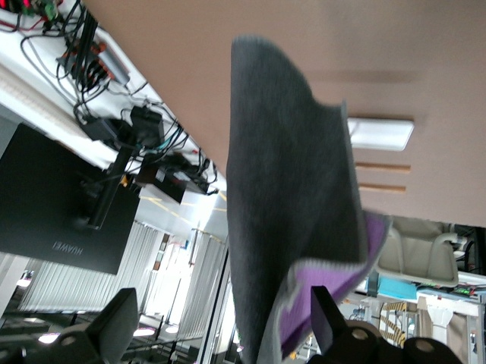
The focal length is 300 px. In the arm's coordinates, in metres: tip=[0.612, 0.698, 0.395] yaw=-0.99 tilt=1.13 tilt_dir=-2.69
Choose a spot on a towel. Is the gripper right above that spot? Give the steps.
Towel: at (288, 190)
Where the gripper would land: (249, 200)
Offset right in the image ~ 0.023 m
Offset up in the image ~ -0.003 m
Image right, in the arm's axes = (cos(yaw), sin(yaw)) = (cos(-0.99), sin(-0.99)) = (0.549, -0.836)
Image up, in the arm's axes = (-sin(yaw), cos(yaw)) = (0.836, 0.549)
Move = offset right * image right + offset up * image up = 0.023 * (0.549, -0.836) + (-0.003) * (0.836, 0.549) = (0.010, -0.021) m
Goal = tip + move = (0.612, 0.698) + (0.010, -0.021) = (0.622, 0.677) m
Distance to move = sqrt(0.010**2 + (-0.021)**2) = 0.023 m
Lined up (within 0.02 m)? 0.023 >= 0.02, so no
